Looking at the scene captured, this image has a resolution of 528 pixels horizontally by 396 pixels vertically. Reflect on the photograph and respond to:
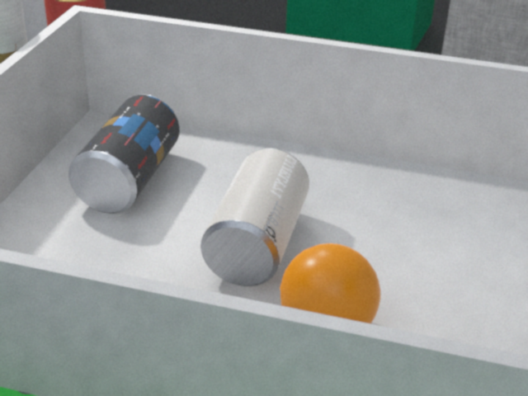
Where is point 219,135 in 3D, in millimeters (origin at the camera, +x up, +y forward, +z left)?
(67, 865, 48)

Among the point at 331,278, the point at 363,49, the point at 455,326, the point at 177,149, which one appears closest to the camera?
the point at 331,278

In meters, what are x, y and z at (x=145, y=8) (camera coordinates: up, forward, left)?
(0.803, 3.410, 0.502)

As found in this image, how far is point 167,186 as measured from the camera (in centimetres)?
78.1

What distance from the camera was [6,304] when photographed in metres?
0.521

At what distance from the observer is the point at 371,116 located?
2.678ft

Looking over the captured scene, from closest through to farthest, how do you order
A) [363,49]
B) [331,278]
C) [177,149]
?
[331,278]
[363,49]
[177,149]

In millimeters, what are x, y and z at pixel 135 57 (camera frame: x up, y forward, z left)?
(149, 850, 136)

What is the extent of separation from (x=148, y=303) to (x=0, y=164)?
1.042 feet

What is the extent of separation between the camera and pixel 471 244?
72.1 centimetres

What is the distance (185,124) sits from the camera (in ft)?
2.887

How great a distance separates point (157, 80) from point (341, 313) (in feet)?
1.290

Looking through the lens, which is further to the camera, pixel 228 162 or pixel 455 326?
pixel 228 162

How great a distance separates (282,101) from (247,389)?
0.396 metres

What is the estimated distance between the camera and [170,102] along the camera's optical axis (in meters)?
0.870

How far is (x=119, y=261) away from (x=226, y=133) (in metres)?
0.237

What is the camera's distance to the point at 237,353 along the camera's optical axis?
49.0cm

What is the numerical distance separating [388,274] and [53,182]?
0.335 meters

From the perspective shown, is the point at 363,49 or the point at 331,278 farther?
the point at 363,49

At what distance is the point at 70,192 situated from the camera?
76.8cm

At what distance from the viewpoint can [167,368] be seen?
1.687ft

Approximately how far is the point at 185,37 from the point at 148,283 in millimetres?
399

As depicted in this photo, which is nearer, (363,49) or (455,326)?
(455,326)
